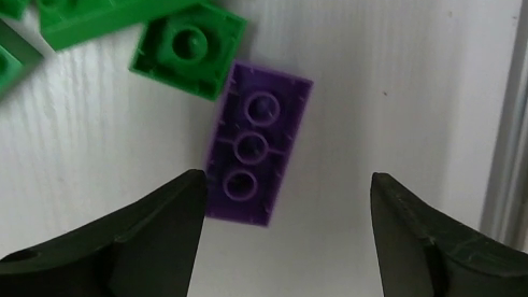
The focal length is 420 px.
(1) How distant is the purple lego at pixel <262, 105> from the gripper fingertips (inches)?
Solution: Around 1.2in.
